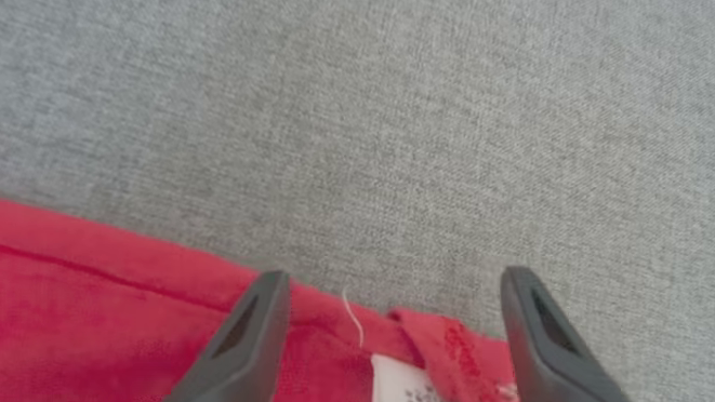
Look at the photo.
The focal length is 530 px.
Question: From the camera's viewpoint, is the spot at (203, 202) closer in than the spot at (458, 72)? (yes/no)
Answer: yes

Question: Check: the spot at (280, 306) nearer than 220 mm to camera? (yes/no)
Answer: yes

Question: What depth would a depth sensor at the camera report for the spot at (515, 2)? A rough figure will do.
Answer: about 152 mm

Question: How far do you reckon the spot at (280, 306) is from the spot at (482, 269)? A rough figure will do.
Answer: about 55 mm

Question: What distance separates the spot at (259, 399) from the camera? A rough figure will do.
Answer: about 85 mm

